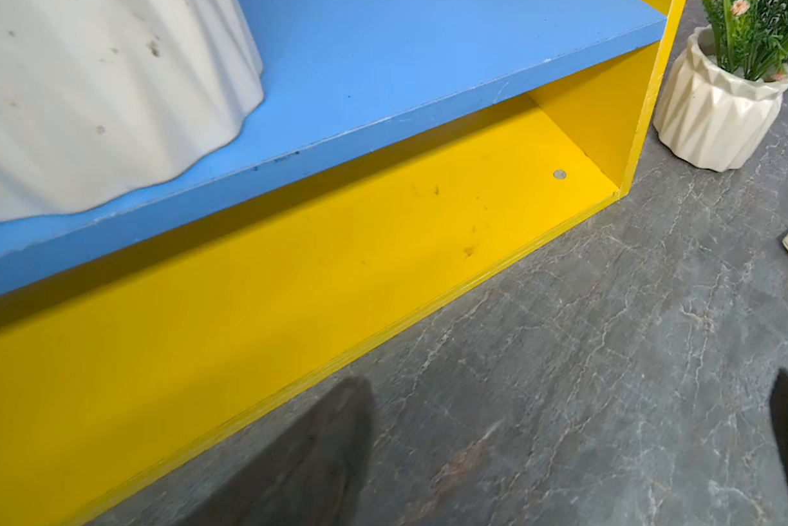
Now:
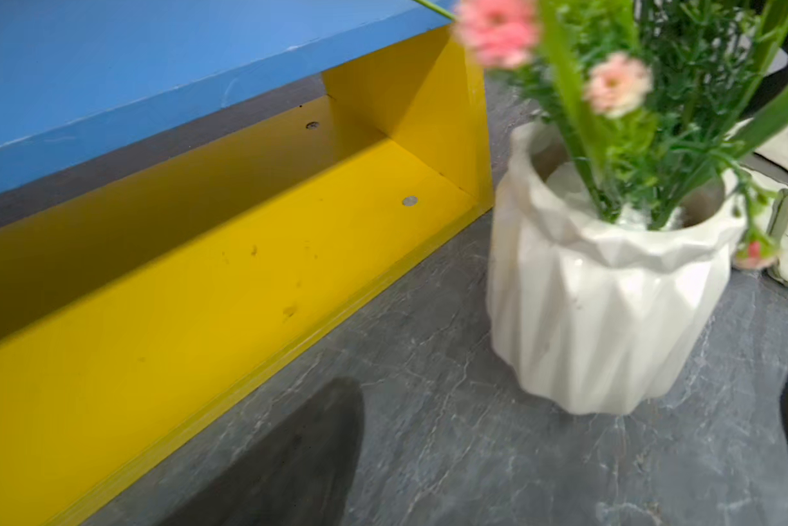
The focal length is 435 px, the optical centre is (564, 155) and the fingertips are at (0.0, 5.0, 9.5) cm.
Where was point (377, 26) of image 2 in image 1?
[605, 45]
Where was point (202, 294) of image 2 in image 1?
[400, 219]
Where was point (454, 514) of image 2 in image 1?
[595, 453]
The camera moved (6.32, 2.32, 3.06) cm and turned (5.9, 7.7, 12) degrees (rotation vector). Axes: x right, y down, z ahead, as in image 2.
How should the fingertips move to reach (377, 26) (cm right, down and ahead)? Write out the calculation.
In image 1: (605, 45)
Lens distortion: small
With the camera's turn undone = (605, 45) rotated by (-5.9, -7.7, -12) degrees = (528, 91)
Disparity in x = 528 - 377 = 151 px
Pixels from centre = 528 - 564 = -36 px
Depth = (focal length * move right - pixels from centre * move ahead) / disparity = (435 * 6.32 - (-36) * 3.06) / 151 = (2749.2 - (-110.16)) / 151 = 2859.36 / 151 = 18.9 cm
Right of the camera: about -8.1 cm
Down from the camera: about -5.2 cm
Offset = (right, down, depth) - fingertips = (-8.1, -5.2, 18.9) - (0.0, 5.0, 9.5) = (-8.1, -10.2, 9.4) cm
Would closing now pinch that exact spot? no
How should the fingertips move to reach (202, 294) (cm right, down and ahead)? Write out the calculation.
In image 1: (400, 219)
Lens distortion: small
With the camera's turn undone = (400, 219) rotated by (-5.9, -7.7, -12) degrees = (348, 313)
Disparity in x = 348 - 202 = 146 px
Pixels from centre = 348 - 564 = -216 px
Depth = (focal length * move right - pixels from centre * move ahead) / disparity = (435 * 6.32 - (-216) * 3.06) / 146 = (2749.2 - (-660.96)) / 146 = 3410.16 / 146 = 23.4 cm
Right of the camera: about -19.6 cm
Down from the camera: about 7.0 cm
Offset = (right, down, depth) - fingertips = (-19.6, 7.0, 23.4) - (0.0, 5.0, 9.5) = (-19.6, 2.0, 13.9) cm
Would closing now pinch that exact spot? no
